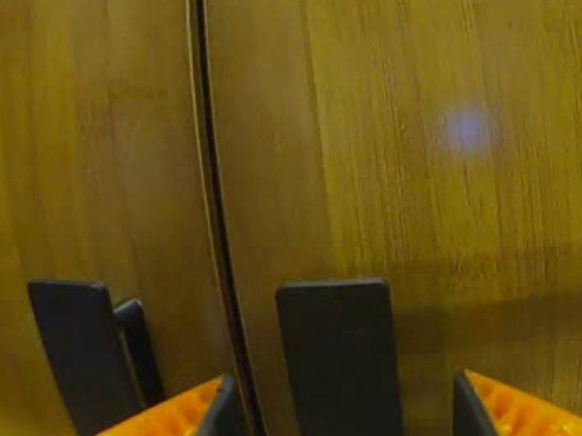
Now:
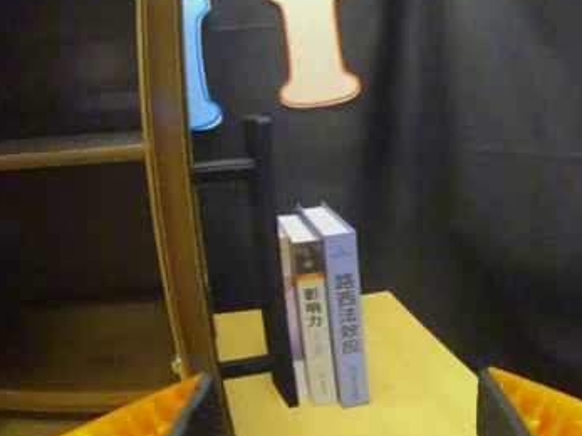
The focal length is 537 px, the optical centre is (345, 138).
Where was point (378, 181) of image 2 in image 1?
out of view
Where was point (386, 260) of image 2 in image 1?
out of view
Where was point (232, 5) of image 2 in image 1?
out of view
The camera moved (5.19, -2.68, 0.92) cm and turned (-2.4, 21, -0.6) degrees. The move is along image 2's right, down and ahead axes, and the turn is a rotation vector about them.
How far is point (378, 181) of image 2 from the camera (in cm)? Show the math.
Match in image 1: out of view, so can't triangulate
Depth ≈ 21.0 cm
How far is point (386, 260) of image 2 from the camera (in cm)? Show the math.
Match in image 1: out of view, so can't triangulate
Depth ≈ 20.9 cm
